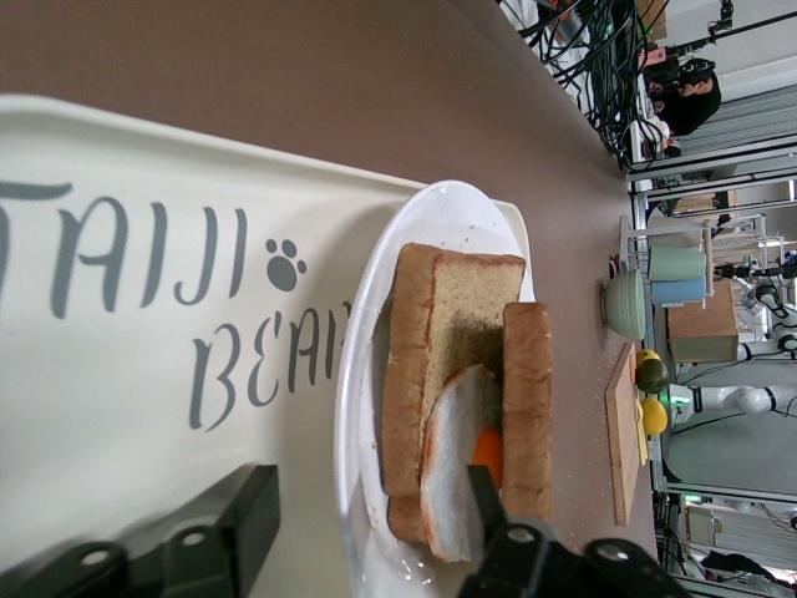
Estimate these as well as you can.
fingertip-to-fried egg at pixel <453, 464> lateral offset	3.3 cm to the right
the fried egg at pixel <453, 464> offset from fingertips along pointing direction	4.7 cm
